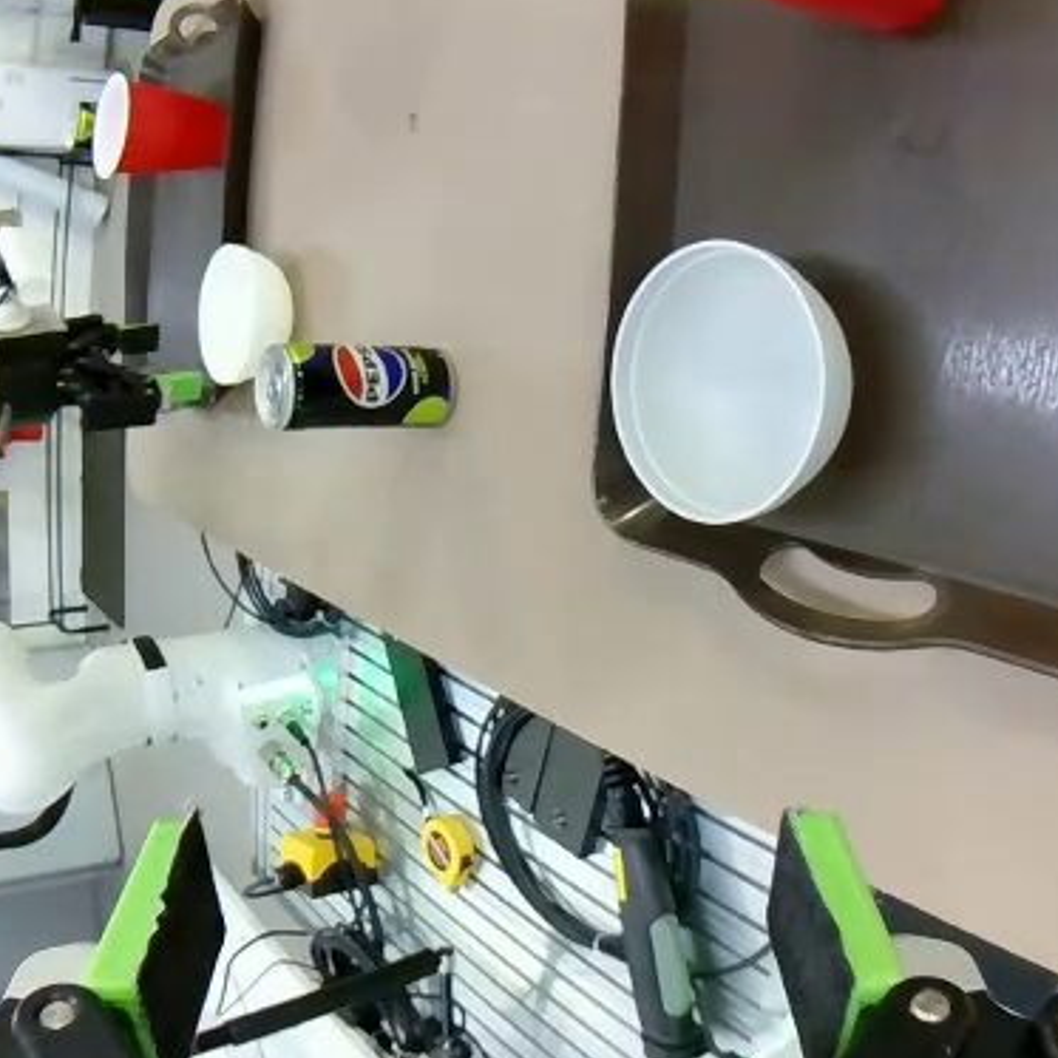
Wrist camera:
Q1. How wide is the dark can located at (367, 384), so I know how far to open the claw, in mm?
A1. 47 millimetres wide.

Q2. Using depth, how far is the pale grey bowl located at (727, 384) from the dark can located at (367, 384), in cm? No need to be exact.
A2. I'd say 23 centimetres.

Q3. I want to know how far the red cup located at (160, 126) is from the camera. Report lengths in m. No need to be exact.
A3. The depth is 0.82 metres.

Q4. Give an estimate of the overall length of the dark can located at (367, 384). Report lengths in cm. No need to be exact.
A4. I'd put the dark can located at (367, 384) at 12 centimetres.

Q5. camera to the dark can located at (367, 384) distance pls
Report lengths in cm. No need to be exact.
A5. Its depth is about 60 centimetres.

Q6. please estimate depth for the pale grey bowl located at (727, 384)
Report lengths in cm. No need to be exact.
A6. I'd say 45 centimetres.

